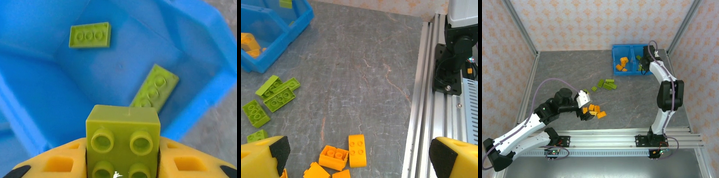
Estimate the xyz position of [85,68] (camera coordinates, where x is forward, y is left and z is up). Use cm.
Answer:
(25.9, 5.0, 3.1)

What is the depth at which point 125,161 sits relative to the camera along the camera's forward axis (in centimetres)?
7.8

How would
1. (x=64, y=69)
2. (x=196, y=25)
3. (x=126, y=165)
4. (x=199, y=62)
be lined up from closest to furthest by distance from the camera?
(x=126, y=165), (x=196, y=25), (x=199, y=62), (x=64, y=69)

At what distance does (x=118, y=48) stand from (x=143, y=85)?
0.219ft

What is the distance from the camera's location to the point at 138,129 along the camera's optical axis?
0.244 ft

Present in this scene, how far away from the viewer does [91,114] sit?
8.1cm

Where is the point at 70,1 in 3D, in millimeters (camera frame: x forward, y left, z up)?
(236, 67, 121)

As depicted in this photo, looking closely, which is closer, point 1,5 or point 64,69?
point 1,5

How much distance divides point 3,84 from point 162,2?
0.156 meters

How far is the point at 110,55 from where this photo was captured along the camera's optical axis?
0.241 metres

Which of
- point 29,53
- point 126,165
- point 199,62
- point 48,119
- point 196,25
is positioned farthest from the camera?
point 29,53

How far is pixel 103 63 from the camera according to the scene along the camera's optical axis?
24.6cm

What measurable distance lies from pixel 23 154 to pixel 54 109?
0.564 ft

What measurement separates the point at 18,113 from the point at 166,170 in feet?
0.444

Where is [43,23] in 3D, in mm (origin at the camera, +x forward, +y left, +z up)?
(232, 102, 89)

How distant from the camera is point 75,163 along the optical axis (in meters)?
0.067

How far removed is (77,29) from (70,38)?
17 millimetres

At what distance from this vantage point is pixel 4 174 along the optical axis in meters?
0.254

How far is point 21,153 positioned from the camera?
0.294 m

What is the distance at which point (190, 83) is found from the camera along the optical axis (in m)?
0.195

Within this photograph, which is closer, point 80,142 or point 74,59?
point 80,142

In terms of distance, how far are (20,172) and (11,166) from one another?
25.9cm
